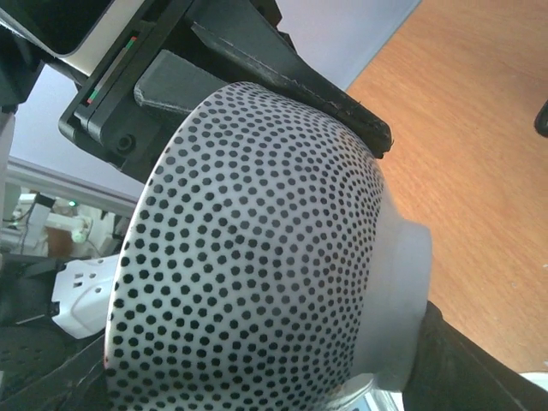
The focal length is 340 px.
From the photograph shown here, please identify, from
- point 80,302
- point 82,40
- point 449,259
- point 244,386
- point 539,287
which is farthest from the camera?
point 449,259

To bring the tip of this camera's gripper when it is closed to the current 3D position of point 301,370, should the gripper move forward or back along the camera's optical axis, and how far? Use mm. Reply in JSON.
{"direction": "back", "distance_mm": 36}

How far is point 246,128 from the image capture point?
0.073 metres

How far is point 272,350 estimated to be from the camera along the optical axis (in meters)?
0.061

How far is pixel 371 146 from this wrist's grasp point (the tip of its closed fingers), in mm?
61

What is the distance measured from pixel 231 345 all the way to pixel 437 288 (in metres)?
0.331

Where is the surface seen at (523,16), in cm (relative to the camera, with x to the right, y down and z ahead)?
(27.1, -20.1, 36.0)

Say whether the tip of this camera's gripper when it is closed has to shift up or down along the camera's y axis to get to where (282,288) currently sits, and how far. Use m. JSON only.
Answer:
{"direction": "up", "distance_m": 0.018}

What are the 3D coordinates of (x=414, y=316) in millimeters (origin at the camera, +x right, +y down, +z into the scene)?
(34, 27, 78)

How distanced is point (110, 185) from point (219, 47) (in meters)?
0.576

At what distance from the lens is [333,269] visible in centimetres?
6.7

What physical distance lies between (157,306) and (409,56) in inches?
19.95

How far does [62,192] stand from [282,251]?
640 mm

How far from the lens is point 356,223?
0.073 m

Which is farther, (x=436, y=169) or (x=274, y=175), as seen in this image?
(x=436, y=169)

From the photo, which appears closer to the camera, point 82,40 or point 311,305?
point 311,305

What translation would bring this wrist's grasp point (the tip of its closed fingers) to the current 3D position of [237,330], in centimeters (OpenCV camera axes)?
(-0.7, -1.1, -3.6)

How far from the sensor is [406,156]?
16.38 inches

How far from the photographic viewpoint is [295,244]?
64mm

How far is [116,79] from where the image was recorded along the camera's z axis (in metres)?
0.111

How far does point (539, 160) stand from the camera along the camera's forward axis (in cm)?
30.5

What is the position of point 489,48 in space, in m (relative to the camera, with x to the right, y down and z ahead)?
(0.247, -0.175, 0.377)

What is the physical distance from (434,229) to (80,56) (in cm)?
35.5

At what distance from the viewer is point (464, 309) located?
0.313m

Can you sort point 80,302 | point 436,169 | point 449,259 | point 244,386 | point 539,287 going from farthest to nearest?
point 436,169 > point 449,259 > point 80,302 > point 539,287 > point 244,386

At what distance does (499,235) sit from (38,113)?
614 mm
